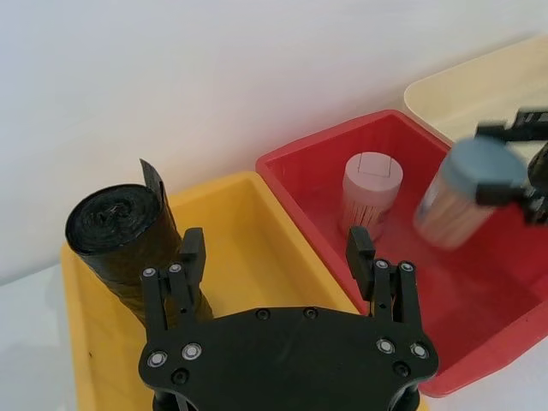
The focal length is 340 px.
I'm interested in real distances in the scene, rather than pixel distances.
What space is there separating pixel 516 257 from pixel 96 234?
1.062 feet

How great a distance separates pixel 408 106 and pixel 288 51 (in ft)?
0.487

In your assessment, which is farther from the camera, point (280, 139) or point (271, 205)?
point (280, 139)

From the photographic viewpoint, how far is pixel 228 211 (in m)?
0.324

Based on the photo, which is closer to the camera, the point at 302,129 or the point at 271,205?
the point at 271,205

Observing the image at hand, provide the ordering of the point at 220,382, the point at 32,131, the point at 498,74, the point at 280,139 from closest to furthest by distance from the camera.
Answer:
the point at 220,382 < the point at 32,131 < the point at 280,139 < the point at 498,74

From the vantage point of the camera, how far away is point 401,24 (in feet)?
1.160

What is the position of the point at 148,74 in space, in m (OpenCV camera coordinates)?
(-0.101, -0.100, 0.266)

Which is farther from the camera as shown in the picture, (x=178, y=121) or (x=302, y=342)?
(x=178, y=121)

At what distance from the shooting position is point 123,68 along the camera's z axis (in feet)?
0.838

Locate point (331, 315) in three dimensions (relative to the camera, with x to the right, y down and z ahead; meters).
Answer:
(0.020, 0.040, 0.118)

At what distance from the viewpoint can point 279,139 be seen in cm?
37.4

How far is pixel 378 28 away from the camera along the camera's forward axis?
13.54 inches

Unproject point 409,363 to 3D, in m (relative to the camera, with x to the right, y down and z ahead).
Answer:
(0.041, 0.050, 0.103)

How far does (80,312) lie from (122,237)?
113mm

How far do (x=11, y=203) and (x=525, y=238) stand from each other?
0.424m

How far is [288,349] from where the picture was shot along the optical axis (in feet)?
0.351

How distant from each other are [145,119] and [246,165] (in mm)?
119

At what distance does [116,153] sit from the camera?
0.291 m

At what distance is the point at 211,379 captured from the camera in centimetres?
9.9

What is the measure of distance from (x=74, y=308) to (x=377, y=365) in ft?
0.706

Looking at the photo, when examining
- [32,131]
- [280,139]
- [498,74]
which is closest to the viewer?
[32,131]

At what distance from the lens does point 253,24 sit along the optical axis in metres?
0.283
